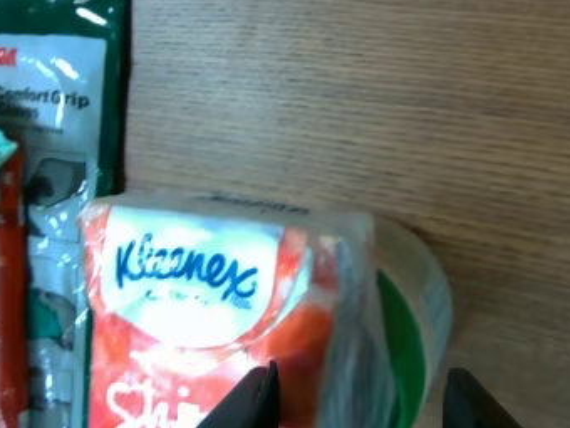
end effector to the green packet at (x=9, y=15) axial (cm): 18
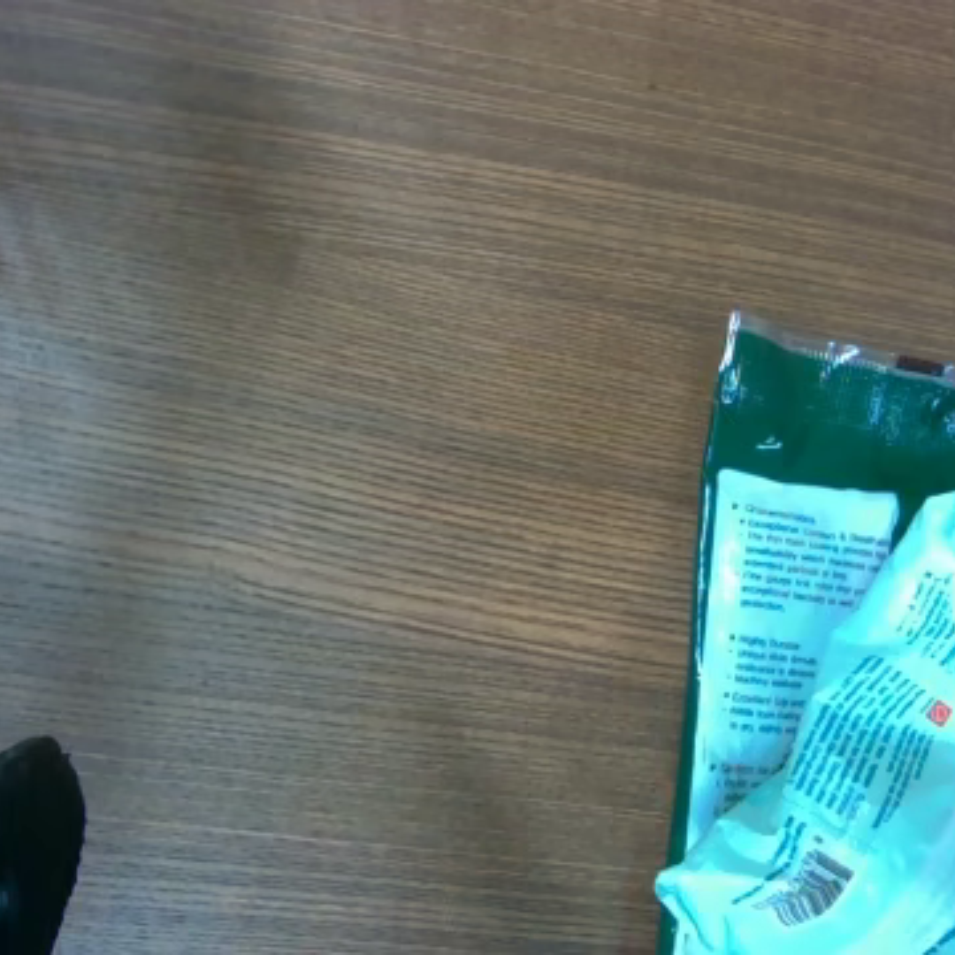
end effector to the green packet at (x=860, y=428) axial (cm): 16
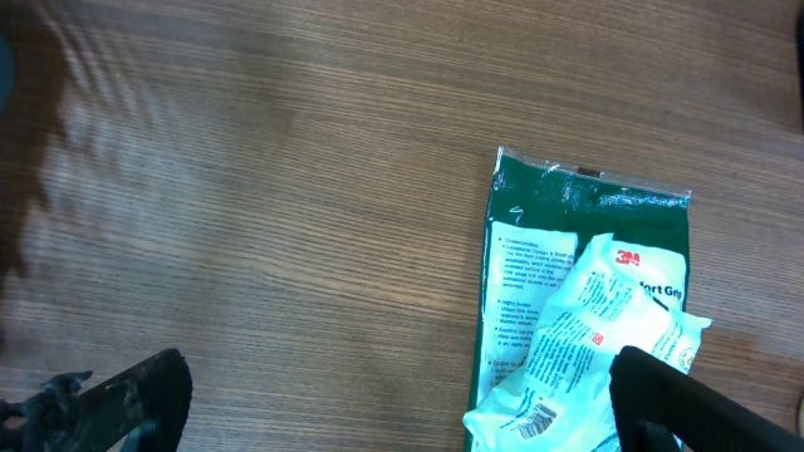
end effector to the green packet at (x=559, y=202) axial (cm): 16
